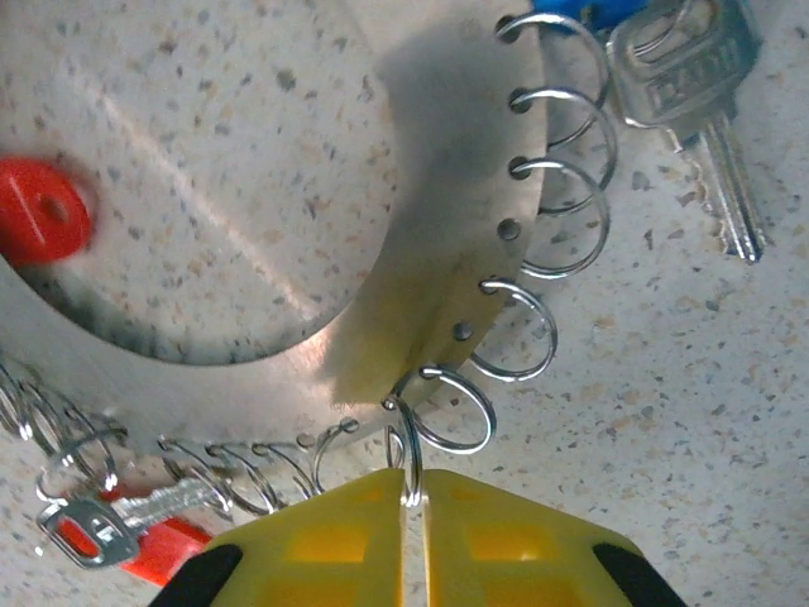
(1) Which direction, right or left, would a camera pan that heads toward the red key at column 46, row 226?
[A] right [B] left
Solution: B
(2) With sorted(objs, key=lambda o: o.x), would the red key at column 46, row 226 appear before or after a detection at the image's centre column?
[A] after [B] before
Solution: B
